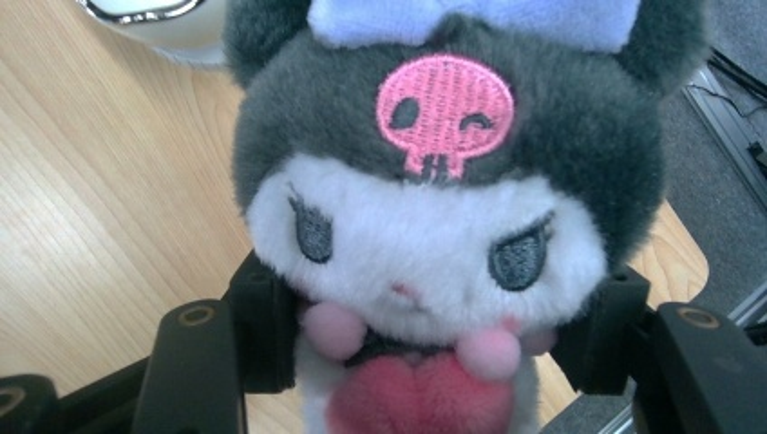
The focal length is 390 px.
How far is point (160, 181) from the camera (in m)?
0.301
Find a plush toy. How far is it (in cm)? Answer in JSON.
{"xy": [449, 156], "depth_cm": 6.0}
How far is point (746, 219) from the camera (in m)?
1.170
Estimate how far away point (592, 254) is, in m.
0.064
